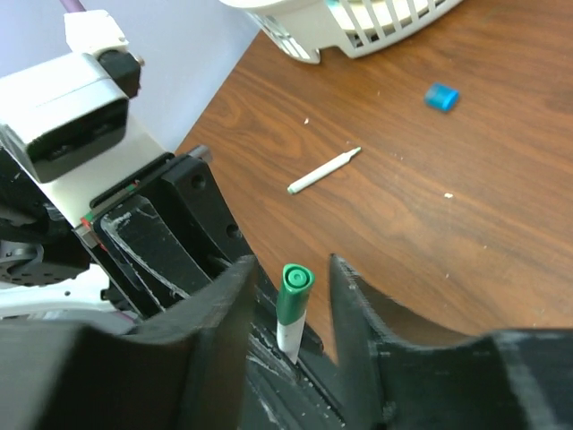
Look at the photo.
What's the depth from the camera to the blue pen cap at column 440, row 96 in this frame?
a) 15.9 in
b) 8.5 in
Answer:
a
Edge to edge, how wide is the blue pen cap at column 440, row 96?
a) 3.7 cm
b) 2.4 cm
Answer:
a
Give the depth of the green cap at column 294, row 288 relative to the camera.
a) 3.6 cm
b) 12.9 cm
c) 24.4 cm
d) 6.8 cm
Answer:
b
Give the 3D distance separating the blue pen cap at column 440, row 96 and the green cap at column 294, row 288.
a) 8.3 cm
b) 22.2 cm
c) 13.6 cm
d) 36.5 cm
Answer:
d
